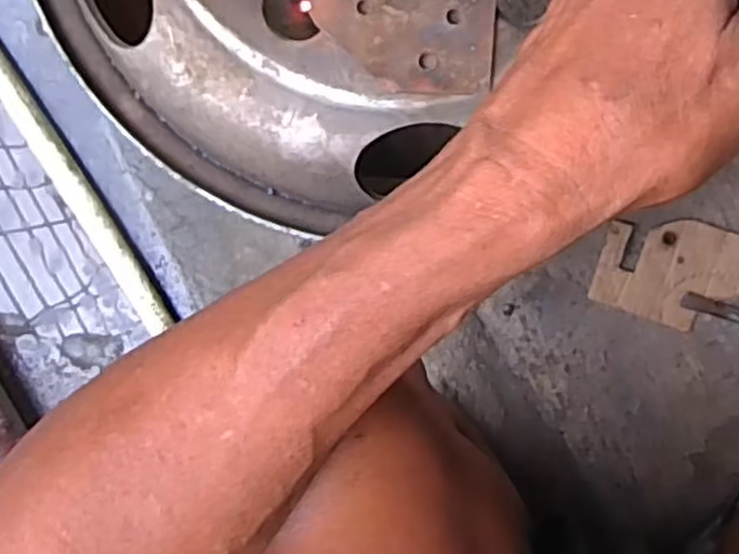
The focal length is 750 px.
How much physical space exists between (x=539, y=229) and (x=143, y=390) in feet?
0.419

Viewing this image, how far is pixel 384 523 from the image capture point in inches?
10.75

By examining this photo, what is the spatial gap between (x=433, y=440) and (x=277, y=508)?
0.074 meters

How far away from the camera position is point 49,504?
0.744 feet

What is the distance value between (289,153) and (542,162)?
0.246 m

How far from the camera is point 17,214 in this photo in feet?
2.800

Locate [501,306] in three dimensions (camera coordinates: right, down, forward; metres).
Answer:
(0.115, 0.026, 0.645)

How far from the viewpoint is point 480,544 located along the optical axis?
1.010ft

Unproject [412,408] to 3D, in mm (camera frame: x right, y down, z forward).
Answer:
(17, 50, 286)

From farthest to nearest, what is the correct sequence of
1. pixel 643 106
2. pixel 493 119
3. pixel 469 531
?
1. pixel 469 531
2. pixel 493 119
3. pixel 643 106

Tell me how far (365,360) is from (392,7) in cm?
24.2

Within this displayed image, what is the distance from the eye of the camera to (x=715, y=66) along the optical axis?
0.658 ft

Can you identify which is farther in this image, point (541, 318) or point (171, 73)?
point (541, 318)

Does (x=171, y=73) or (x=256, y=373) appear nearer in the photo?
(x=256, y=373)

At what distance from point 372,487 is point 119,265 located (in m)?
0.422

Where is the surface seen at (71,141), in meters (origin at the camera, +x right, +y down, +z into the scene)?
(-0.241, -0.111, 0.635)

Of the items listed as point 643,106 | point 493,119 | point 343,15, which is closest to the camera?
point 643,106

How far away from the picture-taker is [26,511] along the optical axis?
9.02 inches

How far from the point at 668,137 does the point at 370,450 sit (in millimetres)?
144

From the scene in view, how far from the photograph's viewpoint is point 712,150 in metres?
0.204

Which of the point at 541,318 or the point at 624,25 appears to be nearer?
the point at 624,25

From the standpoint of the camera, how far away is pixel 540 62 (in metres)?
0.222

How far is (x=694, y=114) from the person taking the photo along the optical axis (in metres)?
0.201
